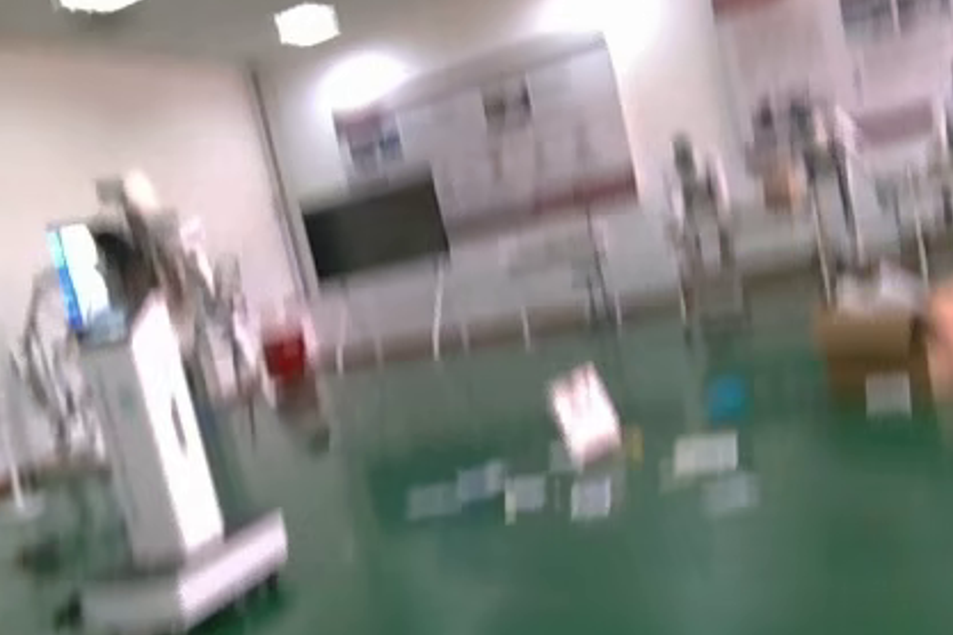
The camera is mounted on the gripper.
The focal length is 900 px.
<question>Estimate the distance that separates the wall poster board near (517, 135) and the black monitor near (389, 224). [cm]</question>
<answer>roughly 139.9 cm</answer>
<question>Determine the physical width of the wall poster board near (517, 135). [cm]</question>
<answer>roughly 149.0 cm</answer>
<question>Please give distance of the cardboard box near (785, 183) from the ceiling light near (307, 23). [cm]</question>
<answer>roughly 433.5 cm</answer>
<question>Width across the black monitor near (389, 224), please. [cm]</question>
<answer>roughly 71.4 cm</answer>
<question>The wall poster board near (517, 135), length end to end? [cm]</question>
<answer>roughly 254.9 cm</answer>
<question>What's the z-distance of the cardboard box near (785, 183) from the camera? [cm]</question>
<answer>roughly 635.4 cm</answer>
